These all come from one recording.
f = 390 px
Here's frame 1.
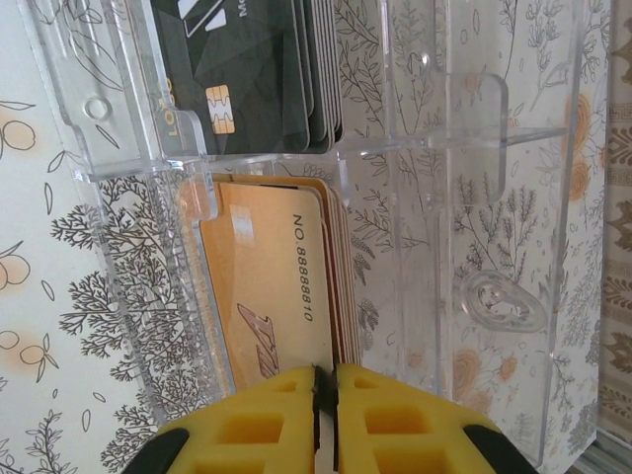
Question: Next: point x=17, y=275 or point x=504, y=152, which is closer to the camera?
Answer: point x=17, y=275

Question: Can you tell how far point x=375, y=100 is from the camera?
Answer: 173 mm

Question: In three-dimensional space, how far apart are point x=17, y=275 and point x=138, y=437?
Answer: 80 mm

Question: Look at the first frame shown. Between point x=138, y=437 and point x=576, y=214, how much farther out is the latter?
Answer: 126 mm

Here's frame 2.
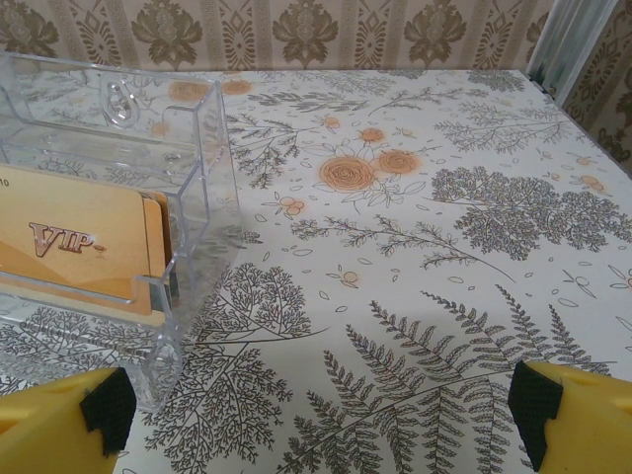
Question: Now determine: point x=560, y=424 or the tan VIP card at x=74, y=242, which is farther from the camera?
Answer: the tan VIP card at x=74, y=242

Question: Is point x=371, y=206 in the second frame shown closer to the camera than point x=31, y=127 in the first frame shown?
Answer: no

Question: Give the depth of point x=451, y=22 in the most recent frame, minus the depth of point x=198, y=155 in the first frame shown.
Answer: 310 mm

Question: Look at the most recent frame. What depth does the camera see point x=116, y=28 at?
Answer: 383 mm

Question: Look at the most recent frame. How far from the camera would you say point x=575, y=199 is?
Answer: 268 mm

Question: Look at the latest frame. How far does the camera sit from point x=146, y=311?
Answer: 156 mm

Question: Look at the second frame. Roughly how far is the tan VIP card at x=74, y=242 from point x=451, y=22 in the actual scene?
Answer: 426 mm

